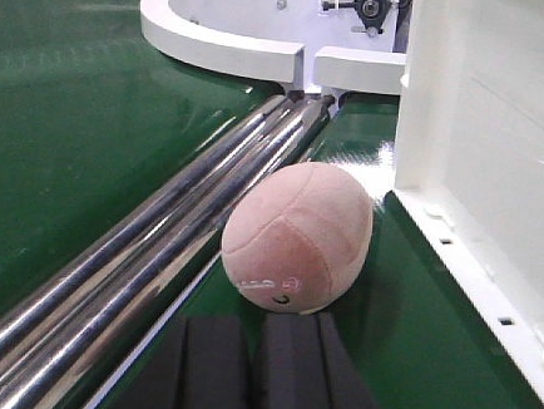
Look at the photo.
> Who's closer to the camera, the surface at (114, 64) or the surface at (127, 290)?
the surface at (127, 290)
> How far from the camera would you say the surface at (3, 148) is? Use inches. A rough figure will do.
approx. 21 inches
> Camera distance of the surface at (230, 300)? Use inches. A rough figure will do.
approx. 14 inches
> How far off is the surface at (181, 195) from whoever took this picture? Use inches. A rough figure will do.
approx. 19 inches
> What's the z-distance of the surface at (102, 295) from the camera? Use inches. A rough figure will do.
approx. 15 inches
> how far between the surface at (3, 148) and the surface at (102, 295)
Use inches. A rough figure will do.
approx. 10 inches
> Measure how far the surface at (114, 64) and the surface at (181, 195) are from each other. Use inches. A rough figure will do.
approx. 14 inches
